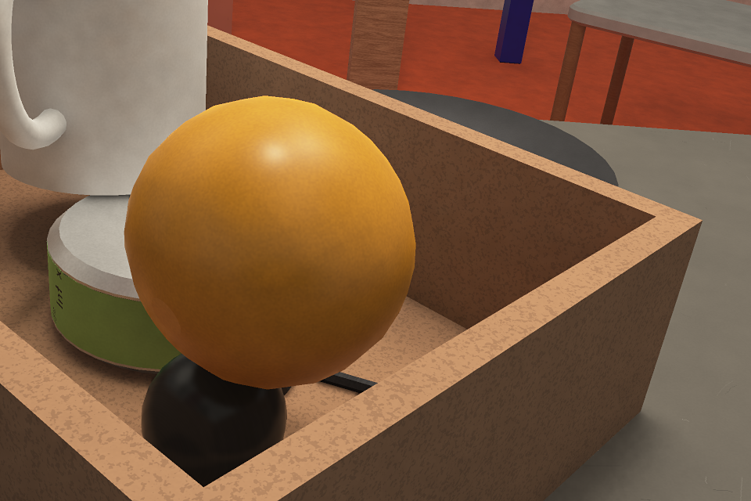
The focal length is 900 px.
please estimate depth for the ball seen at (x=210, y=419)
Answer in a sentence.
Answer:
The ball seen at (x=210, y=419) sits about 232 millimeters away.
What's the camera's distance to the spot at (x=467, y=337)? Answer in a sentence.
Answer:
The camera is 206 millimeters from the spot at (x=467, y=337).
What is the range offset of the spot at (x=691, y=127) behind the spot at (x=500, y=132)? Tell me briefly.
Answer:
Something like 2073 millimeters.
Give me the depth of the spot at (x=350, y=18). Answer in a sentence.
Answer:
The spot at (x=350, y=18) sits about 3239 millimeters away.
Depth estimate for the spot at (x=284, y=94), please. Tell me briefly.
Answer:
374 millimeters.
